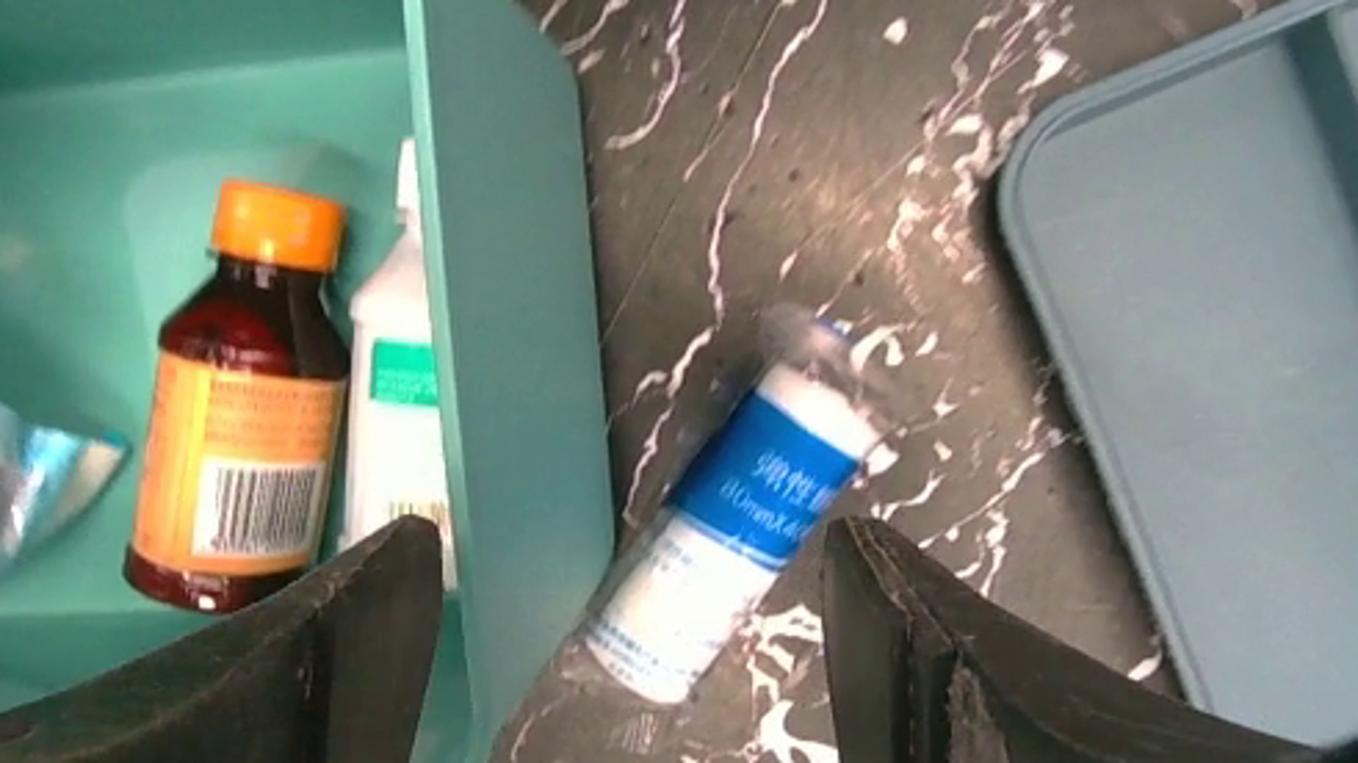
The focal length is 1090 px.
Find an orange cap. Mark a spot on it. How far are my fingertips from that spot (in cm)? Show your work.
Where the fingertips would meet: at (628, 536), depth ~ 14.9 cm
Orange cap: at (272, 225), depth ~ 24.6 cm
Ahead = object depth - fingertip depth = 24.6 - 14.9 = 9.7 cm
Right of the fingertips ~ -8.6 cm
Down from the fingertips ~ -5.9 cm
Straight-line distance = sqrt(ahead**2 + right**2 + down**2) = sqrt(9.7**2 + (-8.6)**2 + (-5.9)**2) = 14.2 cm
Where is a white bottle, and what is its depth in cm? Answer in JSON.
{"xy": [394, 388], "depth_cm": 23.7}
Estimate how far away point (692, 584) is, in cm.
25.1
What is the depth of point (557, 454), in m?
0.217
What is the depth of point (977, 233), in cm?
26.3
